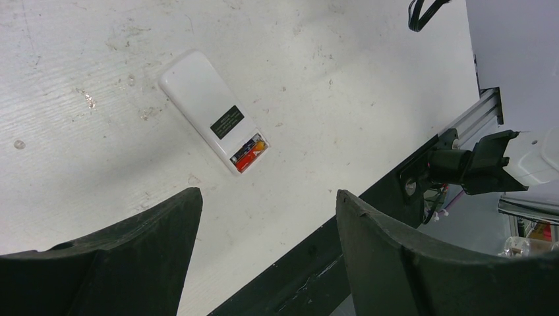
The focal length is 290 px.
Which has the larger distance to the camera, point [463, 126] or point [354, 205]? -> point [463, 126]
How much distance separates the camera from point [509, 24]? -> 57.8 centimeters
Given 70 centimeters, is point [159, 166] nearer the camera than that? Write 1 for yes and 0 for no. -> 1
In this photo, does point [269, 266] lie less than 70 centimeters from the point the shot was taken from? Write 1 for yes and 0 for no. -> 1
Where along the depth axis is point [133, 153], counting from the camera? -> 26.8 centimeters
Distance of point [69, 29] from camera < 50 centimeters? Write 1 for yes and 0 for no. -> 1
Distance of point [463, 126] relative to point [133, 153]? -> 62.4 centimeters
